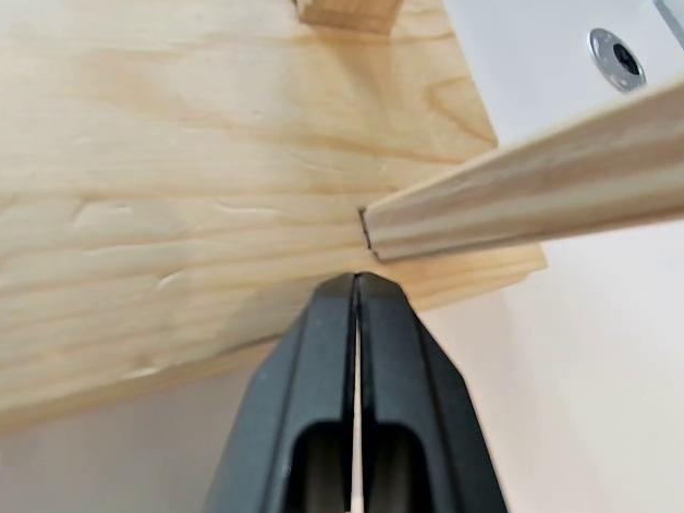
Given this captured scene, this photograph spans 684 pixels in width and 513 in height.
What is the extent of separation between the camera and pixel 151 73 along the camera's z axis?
0.337 ft

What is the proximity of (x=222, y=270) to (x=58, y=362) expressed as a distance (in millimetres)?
41

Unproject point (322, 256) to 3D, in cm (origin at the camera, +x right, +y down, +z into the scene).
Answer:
(-0.6, 0.0, 10.3)

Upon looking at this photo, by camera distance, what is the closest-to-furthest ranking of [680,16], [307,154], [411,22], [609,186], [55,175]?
[609,186] → [55,175] → [307,154] → [411,22] → [680,16]

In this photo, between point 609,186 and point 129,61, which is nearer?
point 609,186

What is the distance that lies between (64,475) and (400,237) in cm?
10.8

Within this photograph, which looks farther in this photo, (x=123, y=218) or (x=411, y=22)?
(x=411, y=22)

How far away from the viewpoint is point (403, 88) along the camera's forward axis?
141 millimetres

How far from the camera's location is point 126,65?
101 millimetres

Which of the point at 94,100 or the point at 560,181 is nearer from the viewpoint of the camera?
the point at 560,181

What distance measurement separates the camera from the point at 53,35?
3.78 inches

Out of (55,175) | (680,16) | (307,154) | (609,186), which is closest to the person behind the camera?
(609,186)

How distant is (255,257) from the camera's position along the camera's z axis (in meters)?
0.096

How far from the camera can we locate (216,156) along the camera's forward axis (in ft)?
0.337

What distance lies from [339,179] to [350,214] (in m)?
0.013

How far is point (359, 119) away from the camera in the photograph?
128 mm

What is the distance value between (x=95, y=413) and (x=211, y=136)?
83mm

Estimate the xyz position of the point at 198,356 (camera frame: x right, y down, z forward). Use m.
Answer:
(-0.037, 0.026, 0.084)

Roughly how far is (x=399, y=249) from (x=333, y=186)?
0.033 meters

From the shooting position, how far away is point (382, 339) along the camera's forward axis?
65mm

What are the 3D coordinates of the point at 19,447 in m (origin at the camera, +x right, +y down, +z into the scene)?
(-0.080, 0.047, 0.080)

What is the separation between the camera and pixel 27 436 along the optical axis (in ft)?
0.265

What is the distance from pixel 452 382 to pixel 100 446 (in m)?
0.090
